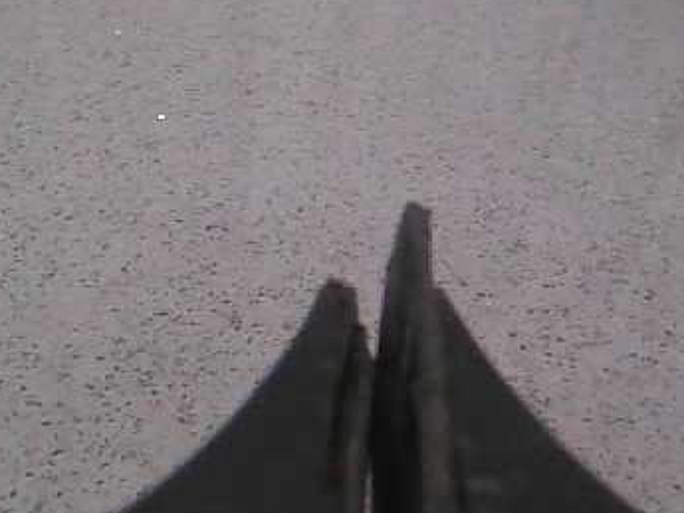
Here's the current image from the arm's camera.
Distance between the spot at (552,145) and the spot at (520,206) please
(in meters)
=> about 0.069 m
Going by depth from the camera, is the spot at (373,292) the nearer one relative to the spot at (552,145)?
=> yep
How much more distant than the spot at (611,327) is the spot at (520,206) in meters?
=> about 0.067 m
